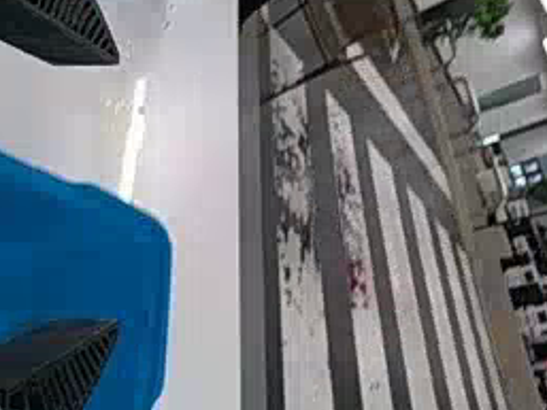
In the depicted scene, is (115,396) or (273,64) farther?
(273,64)

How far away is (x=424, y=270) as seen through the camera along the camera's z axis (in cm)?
404.8

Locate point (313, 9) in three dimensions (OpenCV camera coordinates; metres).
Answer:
(0.217, -1.054, 2.439)

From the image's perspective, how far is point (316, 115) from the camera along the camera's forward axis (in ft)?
9.967

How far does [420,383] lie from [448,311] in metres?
1.304

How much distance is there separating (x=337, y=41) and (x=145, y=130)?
2288 millimetres

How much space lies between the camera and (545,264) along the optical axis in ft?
20.758

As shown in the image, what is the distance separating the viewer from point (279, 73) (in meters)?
2.771

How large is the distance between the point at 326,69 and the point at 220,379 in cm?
229.9

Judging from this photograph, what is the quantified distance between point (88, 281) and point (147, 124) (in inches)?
7.81

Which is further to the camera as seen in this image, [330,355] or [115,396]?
[330,355]

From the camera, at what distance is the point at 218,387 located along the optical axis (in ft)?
1.475

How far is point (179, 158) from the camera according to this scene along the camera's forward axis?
1.655 feet

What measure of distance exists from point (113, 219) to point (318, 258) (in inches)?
86.17

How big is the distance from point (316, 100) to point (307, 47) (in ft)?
1.599

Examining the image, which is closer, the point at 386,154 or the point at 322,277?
the point at 322,277

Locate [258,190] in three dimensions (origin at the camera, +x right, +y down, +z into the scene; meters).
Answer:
(-0.068, -0.071, 2.155)

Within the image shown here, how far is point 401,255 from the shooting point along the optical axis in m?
3.617

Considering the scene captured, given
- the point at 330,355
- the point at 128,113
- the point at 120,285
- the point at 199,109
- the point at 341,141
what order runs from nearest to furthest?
1. the point at 120,285
2. the point at 128,113
3. the point at 199,109
4. the point at 330,355
5. the point at 341,141

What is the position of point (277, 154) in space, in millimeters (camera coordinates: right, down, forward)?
(23, -270, 2433)

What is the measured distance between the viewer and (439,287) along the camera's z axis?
167.62 inches

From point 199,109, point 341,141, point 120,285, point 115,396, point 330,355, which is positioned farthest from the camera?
point 341,141

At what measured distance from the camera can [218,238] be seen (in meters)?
0.521
